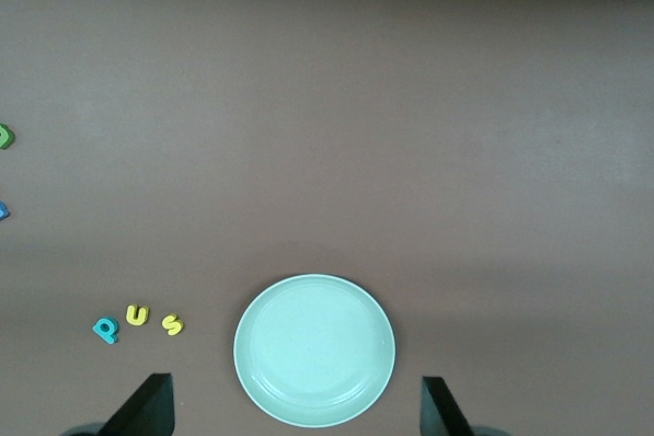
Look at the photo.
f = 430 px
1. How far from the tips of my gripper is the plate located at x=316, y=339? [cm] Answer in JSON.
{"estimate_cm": 38.1}
